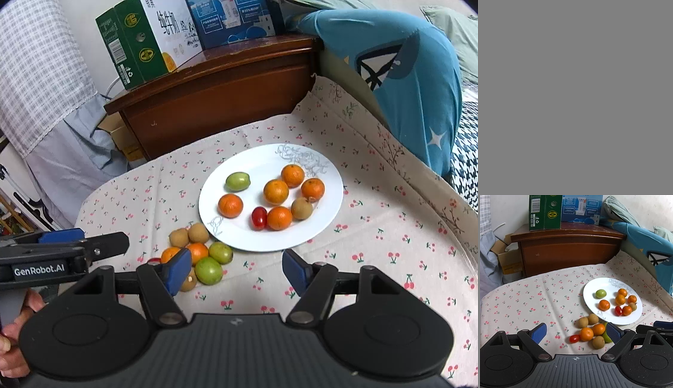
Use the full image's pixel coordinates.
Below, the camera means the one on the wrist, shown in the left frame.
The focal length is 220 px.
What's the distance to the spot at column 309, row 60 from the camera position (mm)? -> About 378mm.
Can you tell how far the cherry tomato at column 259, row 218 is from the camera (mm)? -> 268mm, roughly.
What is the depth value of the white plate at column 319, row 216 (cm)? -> I'd say 25.6cm.
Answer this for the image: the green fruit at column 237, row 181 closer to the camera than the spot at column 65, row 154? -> yep
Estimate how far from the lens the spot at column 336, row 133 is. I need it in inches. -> Its depth is about 13.7in.
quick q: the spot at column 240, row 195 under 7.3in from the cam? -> nope
